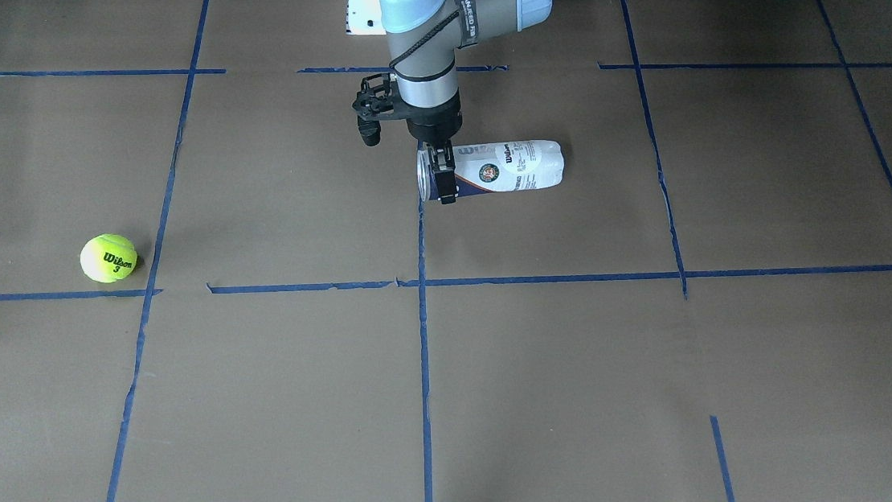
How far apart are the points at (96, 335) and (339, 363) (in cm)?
34.3
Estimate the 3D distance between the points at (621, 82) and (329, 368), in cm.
69.8
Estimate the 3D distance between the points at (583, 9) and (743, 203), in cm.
46.7
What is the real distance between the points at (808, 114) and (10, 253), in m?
1.326
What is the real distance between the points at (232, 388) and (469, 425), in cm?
32.8
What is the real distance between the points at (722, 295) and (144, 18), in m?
1.102
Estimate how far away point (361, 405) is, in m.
0.757
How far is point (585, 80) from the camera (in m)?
1.004
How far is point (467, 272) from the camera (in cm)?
84.6
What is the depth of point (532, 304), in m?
0.829
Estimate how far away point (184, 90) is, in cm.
95.7
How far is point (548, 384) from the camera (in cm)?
78.1
